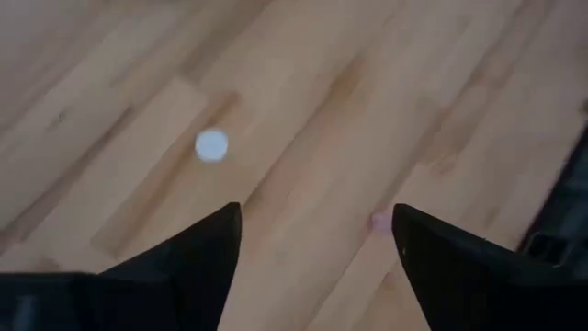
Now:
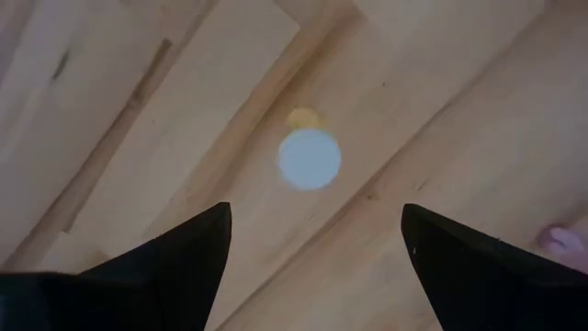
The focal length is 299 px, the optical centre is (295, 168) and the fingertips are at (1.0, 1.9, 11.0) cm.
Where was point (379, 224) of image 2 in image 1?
[267, 219]
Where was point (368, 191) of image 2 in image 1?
[257, 195]
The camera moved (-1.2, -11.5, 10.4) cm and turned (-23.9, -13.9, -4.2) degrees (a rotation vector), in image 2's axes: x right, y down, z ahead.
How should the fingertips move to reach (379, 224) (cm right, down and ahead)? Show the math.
In image 1: (267, 219)
Lens distortion: small
Without the rotation = (267, 219) rotated by (23.9, 13.9, 4.2) degrees = (342, 92)
Shift in y = 92 − 224 = -132 px
Pixels from centre = 92 − 168 = -76 px
Depth = (focal length × move down − pixels from centre × move ahead) ÷ shift = (299 × (-11.5) − (-76) × 10.4) ÷ (-132) = (-3438.5 − (-790.4)) ÷ (-132) = -2648.1 ÷ (-132) = 20.1 cm
Right of the camera = (x − centre x) × depth ÷ focal length = (379 − 295) × 20.1 ÷ 299 = 5.6 cm
Down from the camera = (y − centre y) × depth ÷ focal length = (224 − 168) × 20.1 ÷ 299 = 3.8 cm
Offset = (right, down, depth) − fingertips = (5.6, 3.8, 20.1) − (1.0, 1.9, 11.0) = (4.6, 1.9, 9.1) cm
Between the fingers? no
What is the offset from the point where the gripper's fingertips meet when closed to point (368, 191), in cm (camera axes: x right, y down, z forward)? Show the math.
In image 1: (257, 195)
Lens distortion: small
Without the rotation = (257, 195) rotated by (23.9, 13.9, 4.2) degrees = (334, 66)
Shift in y = 66 − 191 = -125 px
Pixels from centre = 66 − 168 = -102 px
Depth = (focal length × move down − pixels from centre × move ahead) ÷ shift = (299 × (-11.5) − (-102) × 10.4) ÷ (-125) = (-3438.5 − (-1060.8)) ÷ (-125) = -2377.7 ÷ (-125) = 19.0 cm
Right of the camera = (x − centre x) × depth ÷ focal length = (368 − 295) × 19.0 ÷ 299 = 4.6 cm
Down from the camera = (y − centre y) × depth ÷ focal length = (191 − 168) × 19.0 ÷ 299 = 1.5 cm
Offset = (right, down, depth) − fingertips = (4.6, 1.5, 19.0) − (1.0, 1.9, 11.0) = (3.6, -0.4, 8.0) cm
Between the fingers? no
